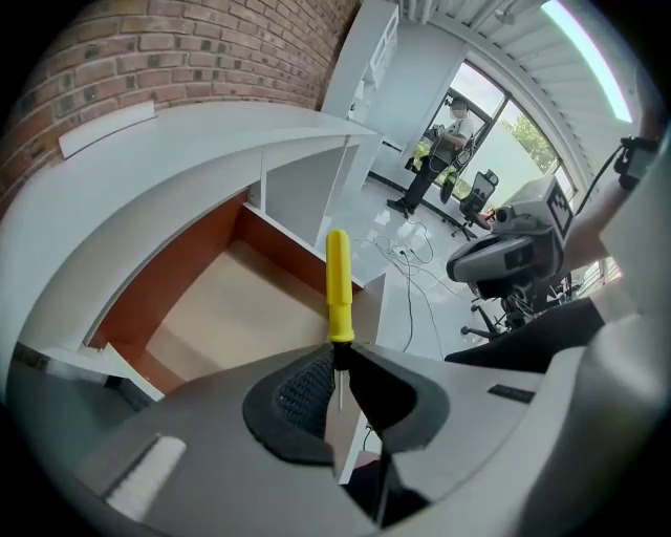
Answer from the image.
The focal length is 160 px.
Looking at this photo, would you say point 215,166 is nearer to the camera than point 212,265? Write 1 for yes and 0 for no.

1

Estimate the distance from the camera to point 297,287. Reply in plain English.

Depth: 335 millimeters.

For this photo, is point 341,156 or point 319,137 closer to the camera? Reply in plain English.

Point 319,137 is in front.

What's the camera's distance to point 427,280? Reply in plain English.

Somewhere near 1254 millimeters.

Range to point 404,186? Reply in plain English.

Its depth is about 2447 millimeters.

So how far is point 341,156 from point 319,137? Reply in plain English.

roughly 324 millimeters

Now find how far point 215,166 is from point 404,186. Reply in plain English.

Just about 2923 millimeters.

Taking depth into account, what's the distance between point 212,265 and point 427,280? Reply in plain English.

Around 1415 millimeters, point to point.

